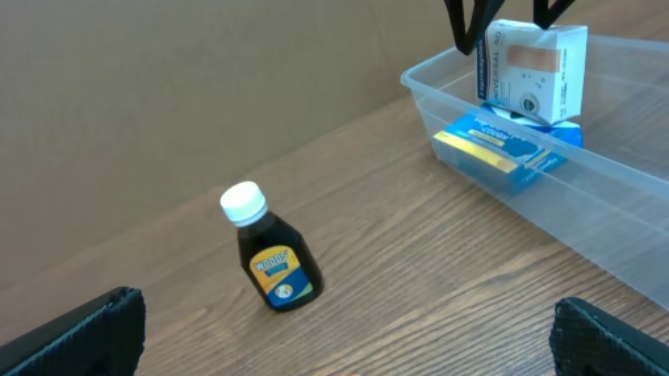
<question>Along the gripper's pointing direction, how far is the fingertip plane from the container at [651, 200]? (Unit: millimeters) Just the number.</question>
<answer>107</answer>
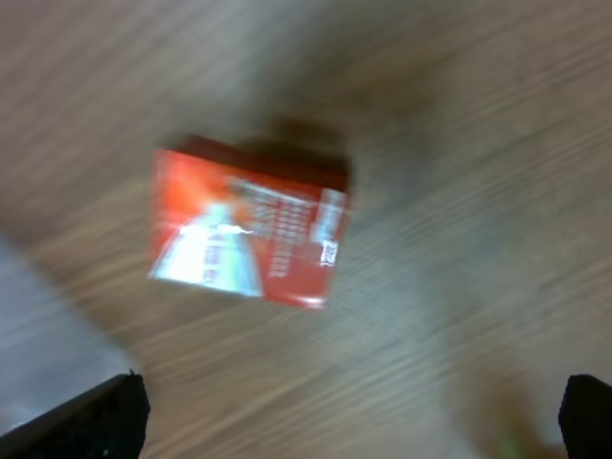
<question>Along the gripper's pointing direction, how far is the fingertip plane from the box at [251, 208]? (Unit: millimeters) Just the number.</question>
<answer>115</answer>
